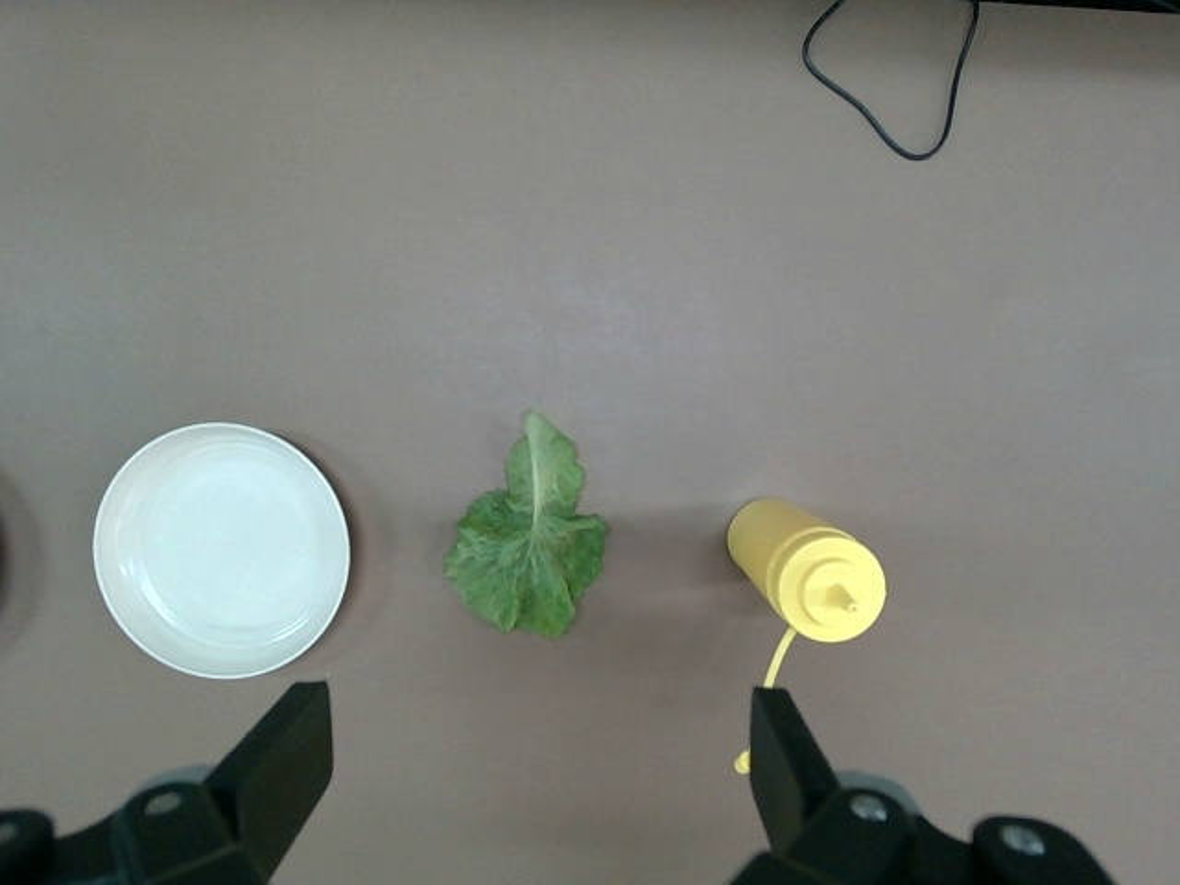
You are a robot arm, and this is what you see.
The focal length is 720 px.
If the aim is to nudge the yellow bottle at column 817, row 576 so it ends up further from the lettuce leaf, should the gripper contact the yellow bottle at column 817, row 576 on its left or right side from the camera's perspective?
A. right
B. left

B

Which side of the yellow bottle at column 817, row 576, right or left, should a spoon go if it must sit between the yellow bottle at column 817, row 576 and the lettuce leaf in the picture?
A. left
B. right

A

